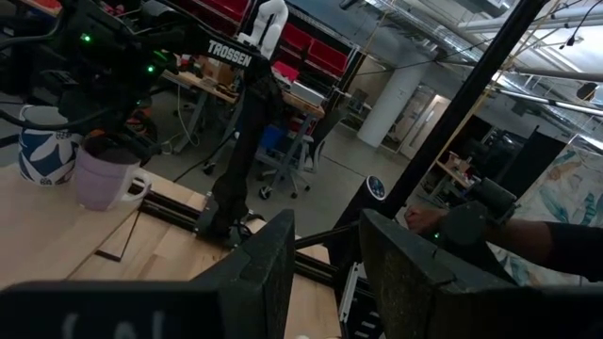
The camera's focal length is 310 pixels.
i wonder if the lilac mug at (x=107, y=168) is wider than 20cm No
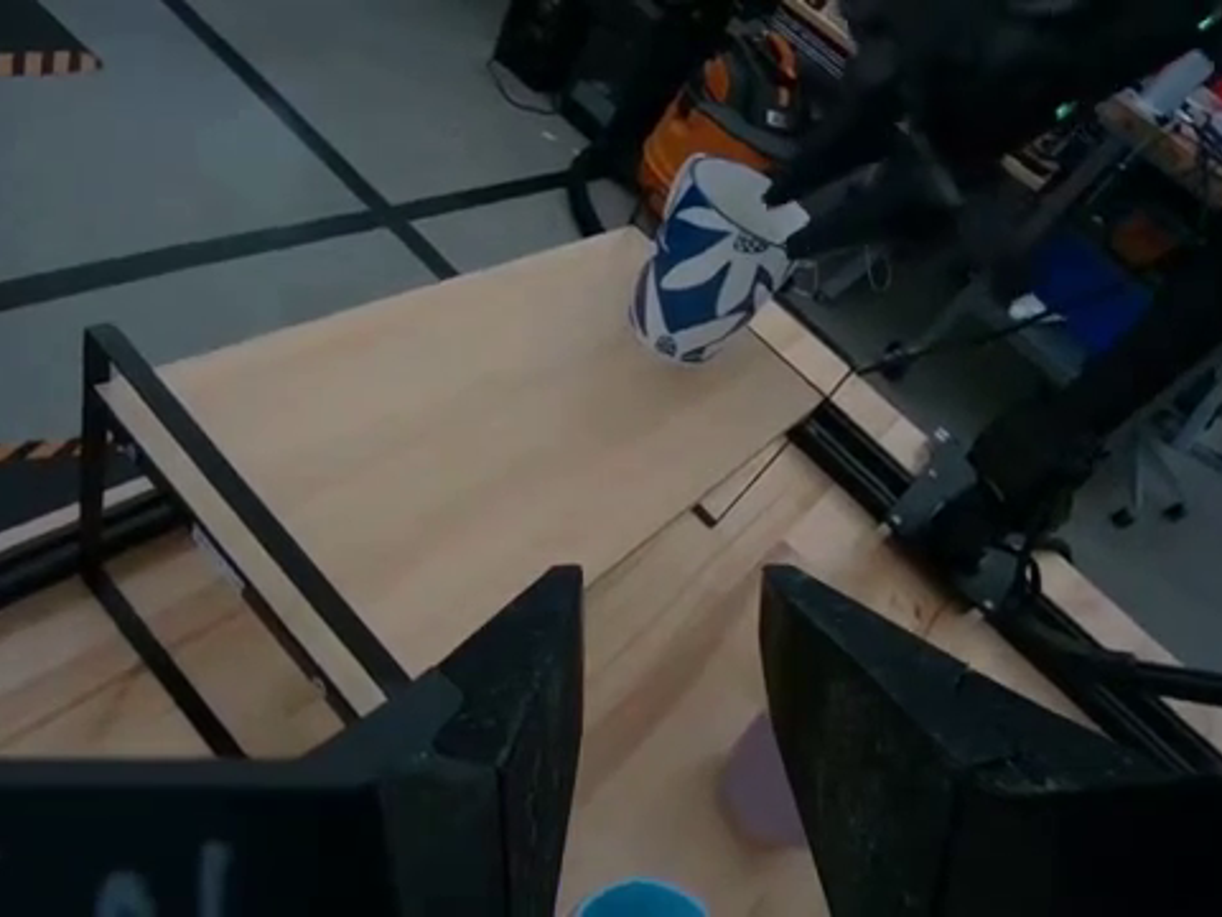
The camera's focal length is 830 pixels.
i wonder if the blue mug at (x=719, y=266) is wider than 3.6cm Yes
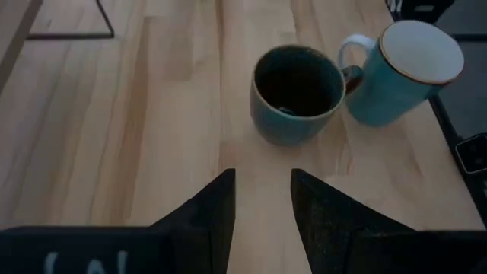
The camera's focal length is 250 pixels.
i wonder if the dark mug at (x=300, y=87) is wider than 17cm No
